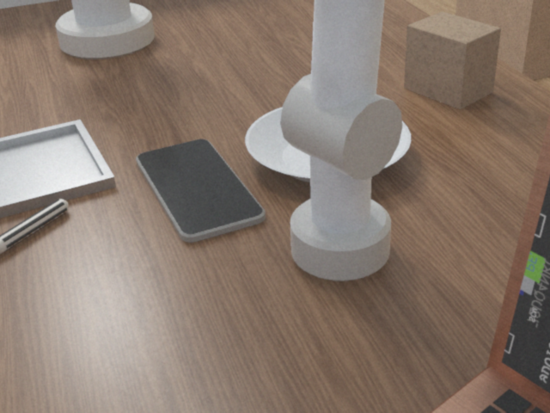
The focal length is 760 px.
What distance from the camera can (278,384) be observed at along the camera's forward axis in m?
0.49

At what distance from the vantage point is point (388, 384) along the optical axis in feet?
1.58

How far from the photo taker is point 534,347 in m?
0.44

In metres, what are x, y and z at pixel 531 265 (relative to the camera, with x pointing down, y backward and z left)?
(0.033, -0.430, -0.146)

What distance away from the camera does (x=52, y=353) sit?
52.1 centimetres

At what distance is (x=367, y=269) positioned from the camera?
566 mm

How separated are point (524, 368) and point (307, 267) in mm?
180

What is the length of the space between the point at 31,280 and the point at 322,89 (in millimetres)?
271

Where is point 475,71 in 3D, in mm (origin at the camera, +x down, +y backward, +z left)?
(-140, -789, -209)

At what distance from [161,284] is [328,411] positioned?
0.578 feet

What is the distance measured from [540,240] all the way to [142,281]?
0.30 meters

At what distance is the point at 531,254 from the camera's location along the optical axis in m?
0.43

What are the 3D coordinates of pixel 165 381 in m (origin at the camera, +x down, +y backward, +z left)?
(0.113, -0.494, 0.071)

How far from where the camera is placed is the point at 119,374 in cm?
50.1

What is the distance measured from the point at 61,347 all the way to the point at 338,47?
27.6 centimetres

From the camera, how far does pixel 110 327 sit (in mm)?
540

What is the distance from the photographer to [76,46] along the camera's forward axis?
95.1 centimetres
